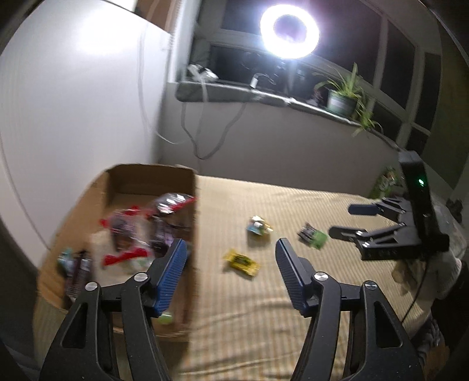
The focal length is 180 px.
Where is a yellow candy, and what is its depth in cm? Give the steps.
Pixel: (240, 261)
Edge pixels: (225, 254), (257, 272)
Span in pixels = sqrt((257 - 225)^2 + (272 - 254)^2) = 37 px
Actual span ≈ 5.0 cm
Distance from the camera = focal length * actual span / span in pixels = 180 * 5.0 / 37 = 24.3 cm
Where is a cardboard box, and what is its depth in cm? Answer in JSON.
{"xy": [187, 187], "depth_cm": 31.9}
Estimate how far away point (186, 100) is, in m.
0.590
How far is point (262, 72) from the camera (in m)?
1.193
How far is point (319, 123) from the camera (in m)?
0.653
